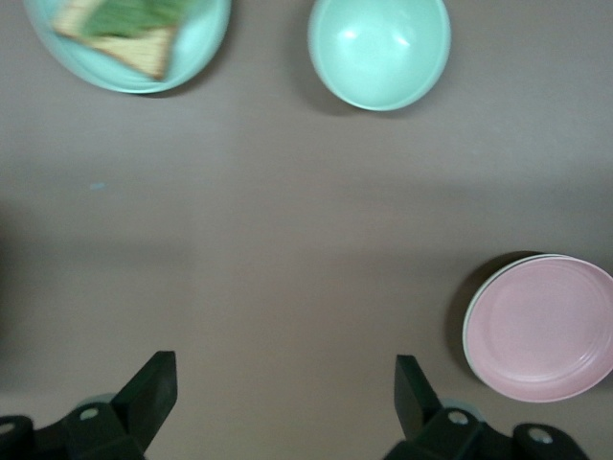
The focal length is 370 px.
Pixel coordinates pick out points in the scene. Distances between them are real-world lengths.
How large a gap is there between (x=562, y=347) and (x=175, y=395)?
0.523 meters

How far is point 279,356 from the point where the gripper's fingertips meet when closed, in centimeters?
34.9

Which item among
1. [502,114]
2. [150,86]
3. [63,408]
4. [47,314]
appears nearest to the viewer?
[150,86]

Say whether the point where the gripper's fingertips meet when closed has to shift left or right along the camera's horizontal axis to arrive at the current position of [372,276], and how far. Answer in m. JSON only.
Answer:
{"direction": "right", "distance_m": 0.090}

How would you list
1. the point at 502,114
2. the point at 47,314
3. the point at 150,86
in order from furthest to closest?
1. the point at 47,314
2. the point at 502,114
3. the point at 150,86

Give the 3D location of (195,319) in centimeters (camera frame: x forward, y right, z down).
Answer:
(48.1, -14.8, 11.1)

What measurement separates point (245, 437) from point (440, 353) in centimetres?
29.8

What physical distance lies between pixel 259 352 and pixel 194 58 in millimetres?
365

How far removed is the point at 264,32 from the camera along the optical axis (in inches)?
16.06

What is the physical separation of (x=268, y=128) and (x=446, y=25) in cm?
21.4

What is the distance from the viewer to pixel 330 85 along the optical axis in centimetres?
37.7

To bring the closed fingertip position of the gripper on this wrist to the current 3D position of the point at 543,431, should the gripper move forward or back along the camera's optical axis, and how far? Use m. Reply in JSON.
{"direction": "back", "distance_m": 0.067}

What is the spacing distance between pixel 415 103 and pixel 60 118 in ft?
1.341

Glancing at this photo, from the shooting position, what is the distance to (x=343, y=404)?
20.30 inches

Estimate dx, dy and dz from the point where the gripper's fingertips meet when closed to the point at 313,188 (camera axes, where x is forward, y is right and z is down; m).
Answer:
(0.283, 0.015, -0.117)

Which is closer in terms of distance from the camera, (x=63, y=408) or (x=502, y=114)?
(x=502, y=114)

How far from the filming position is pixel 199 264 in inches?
18.30

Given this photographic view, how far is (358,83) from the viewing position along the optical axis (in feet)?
1.339

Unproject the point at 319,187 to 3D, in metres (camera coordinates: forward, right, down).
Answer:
(0.448, 0.012, -0.056)

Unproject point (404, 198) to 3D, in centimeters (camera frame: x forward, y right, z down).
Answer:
(45.3, 11.6, -4.3)

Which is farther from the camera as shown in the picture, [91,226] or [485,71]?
[91,226]

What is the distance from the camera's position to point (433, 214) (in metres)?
0.459

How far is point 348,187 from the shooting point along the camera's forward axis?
0.449 meters

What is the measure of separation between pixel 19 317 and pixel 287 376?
35.6 cm

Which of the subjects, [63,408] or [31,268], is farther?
[63,408]

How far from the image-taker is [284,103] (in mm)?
425

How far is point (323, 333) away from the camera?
49.1 centimetres
